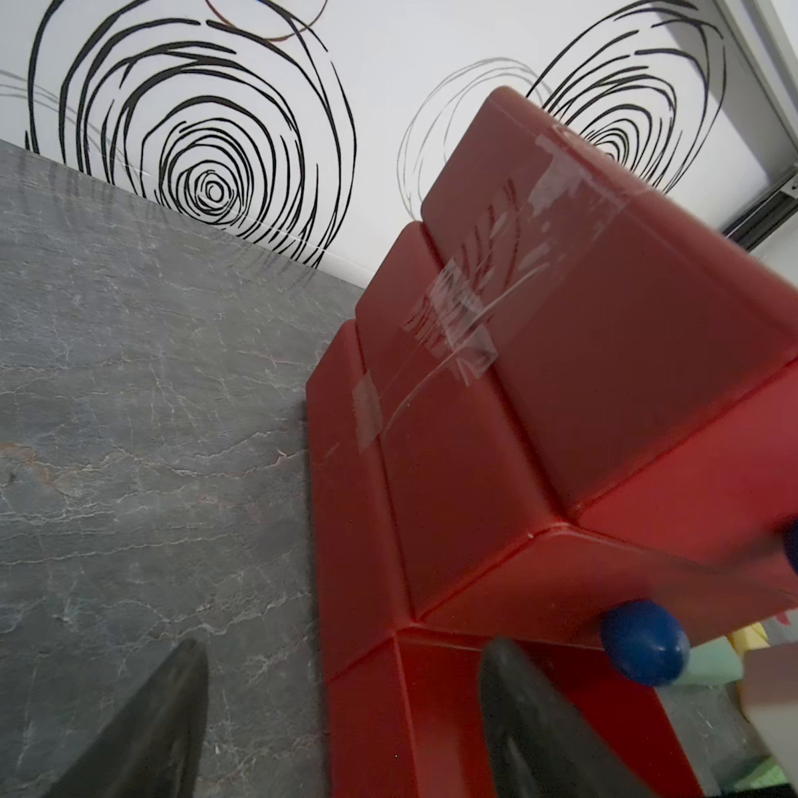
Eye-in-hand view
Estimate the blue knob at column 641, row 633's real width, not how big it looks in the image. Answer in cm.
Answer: 3.0 centimetres
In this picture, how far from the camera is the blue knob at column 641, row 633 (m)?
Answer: 0.176 metres
